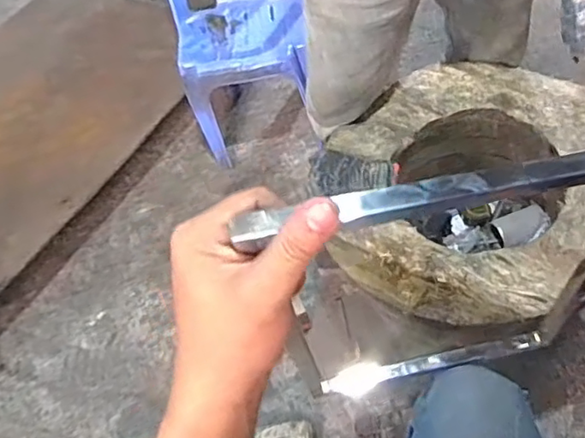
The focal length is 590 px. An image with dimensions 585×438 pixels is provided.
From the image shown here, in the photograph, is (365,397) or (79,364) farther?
(79,364)

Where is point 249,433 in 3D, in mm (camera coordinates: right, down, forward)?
(-21, 119, 347)

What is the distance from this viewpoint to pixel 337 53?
996 millimetres

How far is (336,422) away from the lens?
1152 millimetres

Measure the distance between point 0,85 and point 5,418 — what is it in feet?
2.971

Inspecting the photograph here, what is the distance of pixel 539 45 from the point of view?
5.673 feet

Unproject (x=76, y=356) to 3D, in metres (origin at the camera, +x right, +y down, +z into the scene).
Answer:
(-0.429, 0.282, 1.364)

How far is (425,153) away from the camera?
107.2 cm

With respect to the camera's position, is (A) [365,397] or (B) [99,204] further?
(B) [99,204]

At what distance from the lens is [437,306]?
82.1 cm

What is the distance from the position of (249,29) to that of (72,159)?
0.520 metres

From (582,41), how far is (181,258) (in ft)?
2.939

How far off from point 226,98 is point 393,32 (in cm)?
90.7

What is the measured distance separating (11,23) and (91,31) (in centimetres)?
33.6

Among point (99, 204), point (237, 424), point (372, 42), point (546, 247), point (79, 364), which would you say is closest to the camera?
point (237, 424)

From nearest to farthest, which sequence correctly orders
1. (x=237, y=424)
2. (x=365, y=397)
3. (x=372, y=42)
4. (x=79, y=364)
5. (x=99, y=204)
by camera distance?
1. (x=237, y=424)
2. (x=372, y=42)
3. (x=365, y=397)
4. (x=79, y=364)
5. (x=99, y=204)

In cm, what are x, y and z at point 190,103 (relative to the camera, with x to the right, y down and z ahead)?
(-22.7, -27.5, 146.9)

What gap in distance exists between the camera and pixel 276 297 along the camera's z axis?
29.4 cm

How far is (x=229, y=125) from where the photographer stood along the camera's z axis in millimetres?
1724

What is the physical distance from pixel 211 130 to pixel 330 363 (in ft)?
2.117

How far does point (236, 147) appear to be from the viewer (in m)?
1.669

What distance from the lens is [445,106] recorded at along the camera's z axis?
1.054 meters
